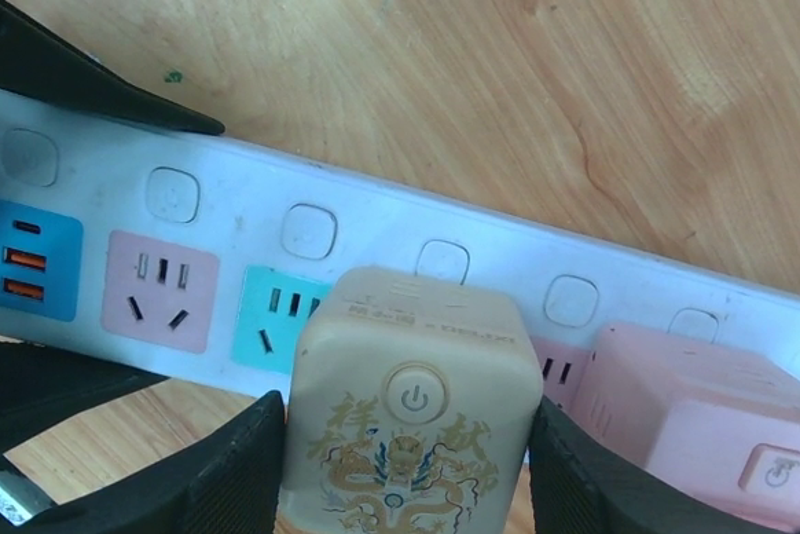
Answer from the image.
(1) To make space for a caption beside the pink adapter seen at (686, 405), away from the beige cube plug seen at (414, 398), should the image be padded on the left or right edge?
Solution: right
(2) Looking from the camera, should the label 'the pink adapter seen at (686, 405) is on the left of the beige cube plug seen at (414, 398)' be rejected?
Solution: yes
